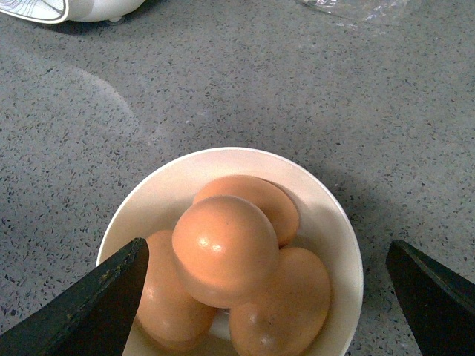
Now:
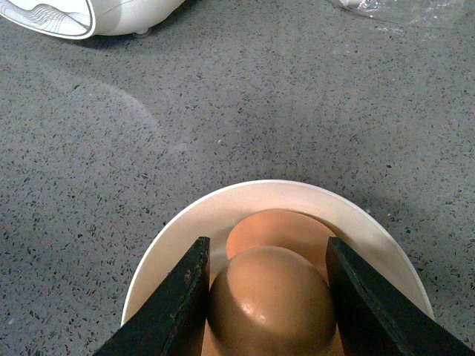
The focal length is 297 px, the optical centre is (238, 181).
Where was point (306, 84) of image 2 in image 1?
[268, 72]
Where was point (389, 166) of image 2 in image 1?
[338, 144]
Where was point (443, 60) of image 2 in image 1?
[389, 53]
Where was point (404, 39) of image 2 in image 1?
[357, 34]
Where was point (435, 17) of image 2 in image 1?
[384, 15]
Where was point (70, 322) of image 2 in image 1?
[45, 284]
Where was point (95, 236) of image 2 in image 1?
[69, 207]
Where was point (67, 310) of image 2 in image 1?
[41, 273]
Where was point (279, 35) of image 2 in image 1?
[245, 27]
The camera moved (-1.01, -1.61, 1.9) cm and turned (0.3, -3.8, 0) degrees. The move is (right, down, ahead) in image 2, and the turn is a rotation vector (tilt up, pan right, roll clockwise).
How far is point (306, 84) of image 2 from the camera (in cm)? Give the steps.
Same point in image 1: (268, 72)
Lens distortion: small
With the camera's turn undone = (268, 72) rotated by (-0.3, 3.8, 0) degrees = (288, 73)
Disparity in x = 288 − 306 = -18 px
Pixels from centre = 288 − 238 = 50 px
Depth = (focal length × move right − pixels from centre × move ahead) ÷ disparity = (297 × (-1.01) − 50 × 1.9) ÷ (-18) = (-299.97 − 95) ÷ (-18) = -394.97 ÷ (-18) = 21.9 cm
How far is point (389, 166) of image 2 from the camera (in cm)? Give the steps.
Same point in image 1: (338, 144)
Lens distortion: small
With the camera's turn undone = (338, 144) rotated by (-0.3, 3.8, 0) degrees = (360, 145)
Disparity in x = 360 − 389 = -29 px
Pixels from centre = 360 − 238 = 122 px
Depth = (focal length × move right − pixels from centre × move ahead) ÷ disparity = (297 × (-1.01) − 122 × 1.9) ÷ (-29) = (-299.97 − 231.8) ÷ (-29) = -531.77 ÷ (-29) = 18.3 cm
